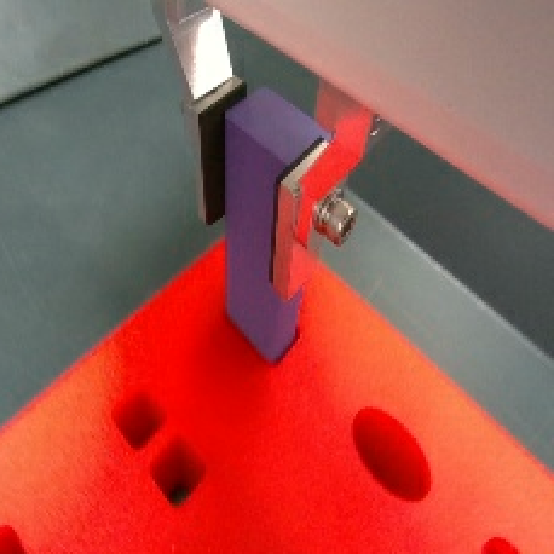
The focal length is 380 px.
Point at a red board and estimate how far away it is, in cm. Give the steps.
Position in the image: (175, 470)
Edges: (1, 433), (504, 433)
Size in the image = 504 - 1 = 503 px
Physical size ~ 22.6 cm
Depth = focal length * physical size / size in the image = 380 * 22.6 / 503 = 17.1 cm
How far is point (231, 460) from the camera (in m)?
0.16
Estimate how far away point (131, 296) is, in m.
0.26
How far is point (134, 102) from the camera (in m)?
0.36
